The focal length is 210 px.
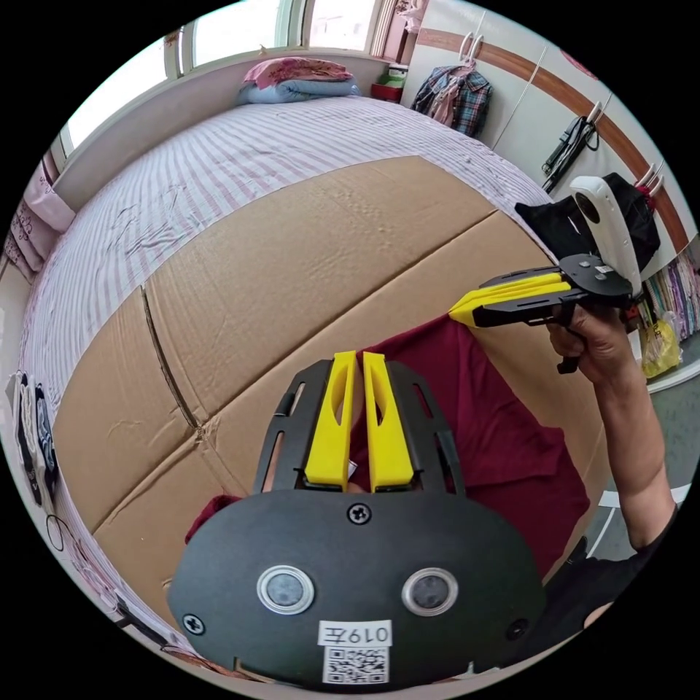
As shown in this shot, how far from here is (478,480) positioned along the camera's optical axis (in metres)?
0.270

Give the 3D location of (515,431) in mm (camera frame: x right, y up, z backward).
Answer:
(301, -141, -296)

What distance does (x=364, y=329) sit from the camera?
0.343m

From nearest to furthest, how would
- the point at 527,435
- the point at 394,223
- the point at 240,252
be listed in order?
1. the point at 527,435
2. the point at 240,252
3. the point at 394,223

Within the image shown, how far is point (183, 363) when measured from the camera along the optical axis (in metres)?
0.294

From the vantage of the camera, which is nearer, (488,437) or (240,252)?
(488,437)

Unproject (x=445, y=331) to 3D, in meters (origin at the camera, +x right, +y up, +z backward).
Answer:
(0.158, 0.042, -0.335)

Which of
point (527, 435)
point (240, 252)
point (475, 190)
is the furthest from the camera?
point (475, 190)

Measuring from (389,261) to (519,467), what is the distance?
19.10 inches

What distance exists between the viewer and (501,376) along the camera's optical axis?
325 mm

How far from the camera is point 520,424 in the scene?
296mm

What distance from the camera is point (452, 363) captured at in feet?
1.066

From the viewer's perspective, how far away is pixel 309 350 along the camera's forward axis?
0.324 m

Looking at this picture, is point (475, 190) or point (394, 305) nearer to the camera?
point (394, 305)

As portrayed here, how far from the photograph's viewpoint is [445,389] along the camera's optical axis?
12.50 inches

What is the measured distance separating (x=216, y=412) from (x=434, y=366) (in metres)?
0.364

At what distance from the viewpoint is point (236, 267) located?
348 mm

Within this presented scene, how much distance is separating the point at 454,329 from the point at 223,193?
0.778 metres

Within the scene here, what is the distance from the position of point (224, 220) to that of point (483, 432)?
71.3 centimetres

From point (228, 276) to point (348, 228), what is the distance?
270 mm

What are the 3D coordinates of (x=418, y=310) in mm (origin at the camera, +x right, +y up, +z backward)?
(120, 82, -365)

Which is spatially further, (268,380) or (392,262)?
(392,262)

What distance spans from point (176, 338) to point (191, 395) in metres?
0.117
